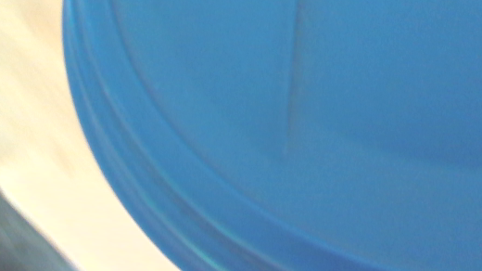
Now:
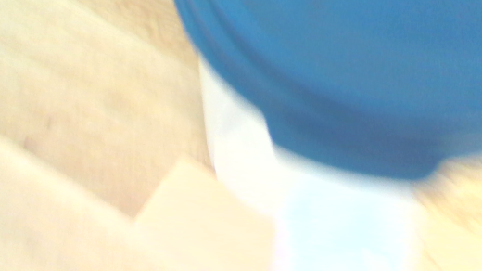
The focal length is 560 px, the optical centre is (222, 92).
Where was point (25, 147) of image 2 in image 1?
out of view
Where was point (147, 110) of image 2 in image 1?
out of view
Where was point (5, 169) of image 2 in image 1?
out of view
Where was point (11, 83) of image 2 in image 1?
out of view
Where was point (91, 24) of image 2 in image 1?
out of view
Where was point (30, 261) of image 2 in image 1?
out of view
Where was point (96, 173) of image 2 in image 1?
out of view
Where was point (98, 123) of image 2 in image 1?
out of view
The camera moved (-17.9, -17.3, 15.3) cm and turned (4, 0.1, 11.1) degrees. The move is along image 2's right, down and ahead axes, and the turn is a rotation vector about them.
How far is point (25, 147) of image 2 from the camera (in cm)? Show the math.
Same point in image 1: out of view, so can't triangulate
Depth by eye ≈ 35.3 cm
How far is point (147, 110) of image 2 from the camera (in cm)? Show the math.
Same point in image 1: out of view, so can't triangulate
Depth by eye ≈ 36.2 cm
